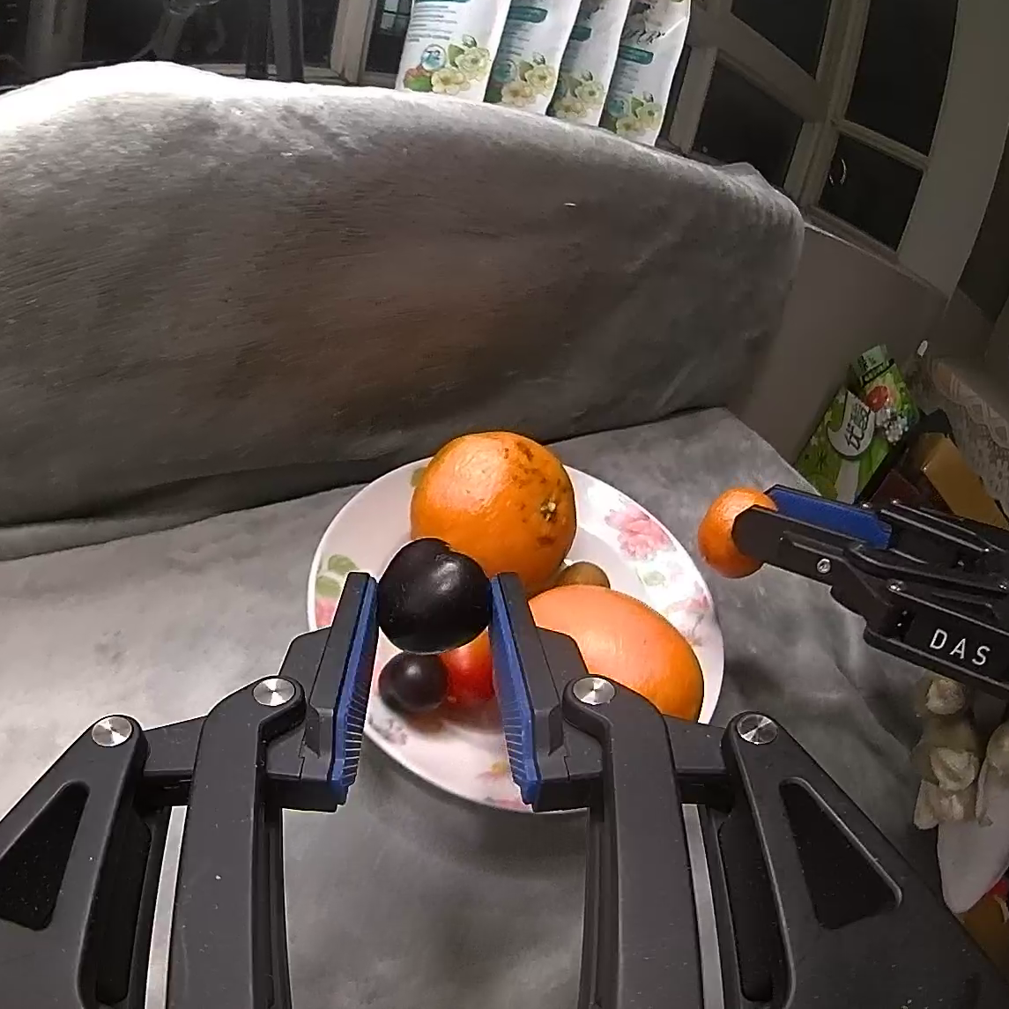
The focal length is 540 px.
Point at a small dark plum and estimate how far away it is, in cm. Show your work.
Pixel: (432, 593)
Endpoints: (434, 538), (434, 653)
Apparent size = 653 - 538 = 115 px
Real size ~ 2.6 cm
Depth = focal length * real size / apparent size = 540 * 2.6 / 115 = 12.2 cm
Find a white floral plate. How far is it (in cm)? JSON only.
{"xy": [451, 748], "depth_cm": 16.6}
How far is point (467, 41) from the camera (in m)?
0.322
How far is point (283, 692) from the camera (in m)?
0.078
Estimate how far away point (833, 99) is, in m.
1.183
